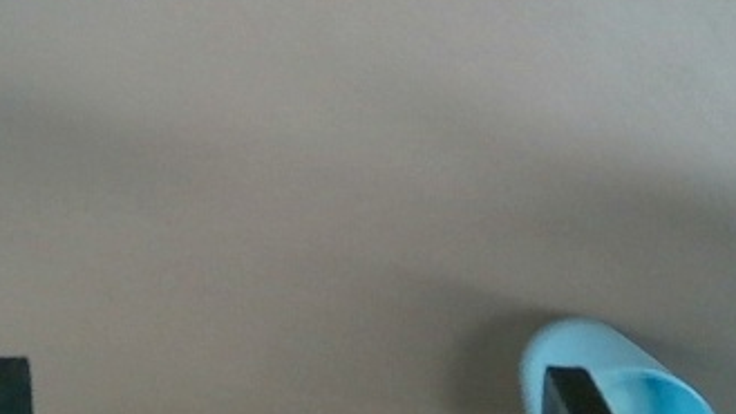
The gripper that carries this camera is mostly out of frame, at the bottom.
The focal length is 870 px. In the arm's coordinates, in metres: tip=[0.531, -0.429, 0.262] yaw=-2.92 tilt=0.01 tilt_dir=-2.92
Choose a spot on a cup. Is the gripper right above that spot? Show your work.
Cup: at (656, 408)
Going straight down, the gripper lands at: (315, 163)
Error right in the image ≈ 0.164 m
Error up in the image ≈ -0.122 m
Image right, in the arm's axes = (cos(yaw), sin(yaw)) = (cos(-2.92), sin(-2.92)) = (-0.976, -0.220)
Image up, in the arm's axes = (-sin(yaw), cos(yaw)) = (0.220, -0.976)
Move = error right × image right + error up × image up = 0.164 × (-0.976, -0.220) + (-0.122) × (0.220, -0.976) = (-0.187, 0.083) m
New position = tip + move = (0.531, -0.429) + (-0.187, 0.083) = (0.344, -0.346) m
Length of the move = √((-0.187)² + 0.083²) = 0.205 m
Lined up (within 0.02 m)? 0.205 ≥ 0.02, so no
